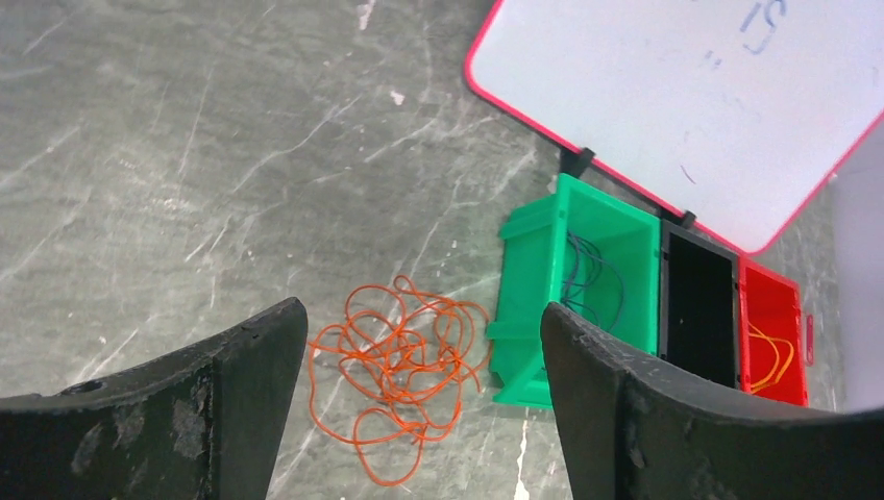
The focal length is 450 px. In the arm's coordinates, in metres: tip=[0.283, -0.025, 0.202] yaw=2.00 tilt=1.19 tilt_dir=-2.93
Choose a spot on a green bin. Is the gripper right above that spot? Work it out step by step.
Green bin: pixel (579, 213)
Where the gripper would land: (300, 335)
Error right in the picture ~ 0.218 m
Error up in the picture ~ 0.114 m
Picture right, in the arm's axes = (cos(yaw), sin(yaw)) = (cos(2.00), sin(2.00)) = (-0.416, 0.909)
Picture up, in the arm's axes = (-sin(yaw), cos(yaw)) = (-0.909, -0.416)
Move = error right * picture right + error up * picture up = 0.218 * (-0.416, 0.909) + 0.114 * (-0.909, -0.416) = (-0.194, 0.151) m
Goal = tip + move = (0.283, -0.025) + (-0.194, 0.151) = (0.089, 0.126) m
Distance to move = sqrt((-0.194)**2 + 0.151**2) = 0.246 m
Lined up (within 0.02 m)? 0.246 >= 0.02, so no
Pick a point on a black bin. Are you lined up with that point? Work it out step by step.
Black bin: pixel (697, 341)
Where the gripper would land: (300, 335)
Error right in the picture ~ 0.386 m
Error up in the picture ~ 0.009 m
Picture right, in the arm's axes = (cos(yaw), sin(yaw)) = (cos(2.00), sin(2.00)) = (-0.416, 0.909)
Picture up, in the arm's axes = (-sin(yaw), cos(yaw)) = (-0.909, -0.416)
Move = error right * picture right + error up * picture up = 0.386 * (-0.416, 0.909) + 0.009 * (-0.909, -0.416) = (-0.169, 0.347) m
Goal = tip + move = (0.283, -0.025) + (-0.169, 0.347) = (0.114, 0.322) m
Distance to move = sqrt((-0.169)**2 + 0.347**2) = 0.386 m
Lined up (within 0.02 m)? 0.386 >= 0.02, so no
